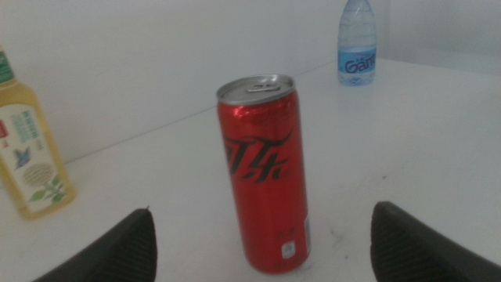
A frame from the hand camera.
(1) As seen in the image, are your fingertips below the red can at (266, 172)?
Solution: Yes.
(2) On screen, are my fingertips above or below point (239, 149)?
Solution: Below.
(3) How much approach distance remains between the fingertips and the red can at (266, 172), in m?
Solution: Around 0.110 m.
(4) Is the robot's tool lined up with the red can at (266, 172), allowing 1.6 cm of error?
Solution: No.
